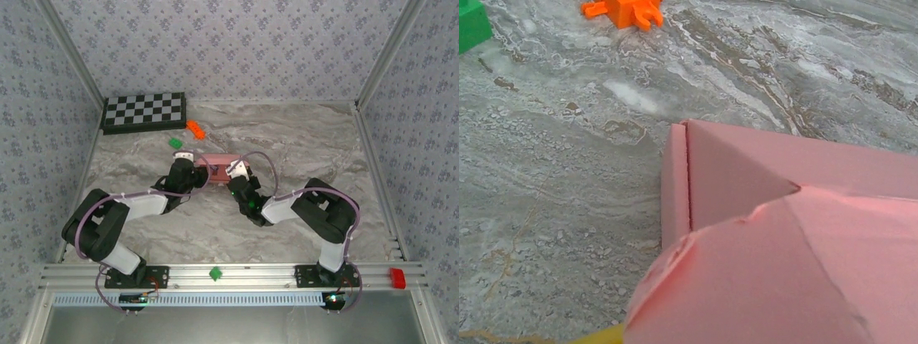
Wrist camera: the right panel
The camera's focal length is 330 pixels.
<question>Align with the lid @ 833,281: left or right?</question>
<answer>Right.</answer>
